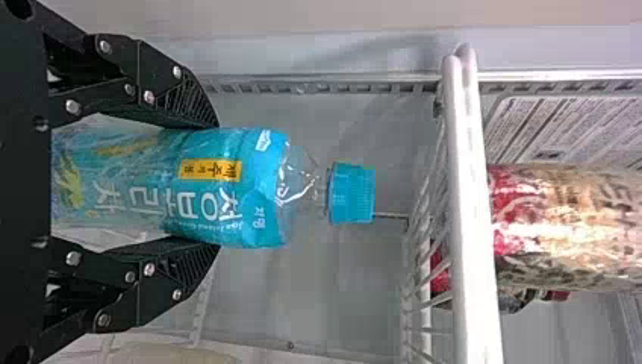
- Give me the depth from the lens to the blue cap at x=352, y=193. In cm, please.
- 17.6 cm, roughly.
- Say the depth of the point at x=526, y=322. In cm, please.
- Roughly 42.1 cm.
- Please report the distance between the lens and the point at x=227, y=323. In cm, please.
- 47.2 cm or so.
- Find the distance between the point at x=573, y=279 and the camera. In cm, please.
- Roughly 15.4 cm.
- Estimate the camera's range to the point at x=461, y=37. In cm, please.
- Roughly 17.8 cm from the viewpoint.
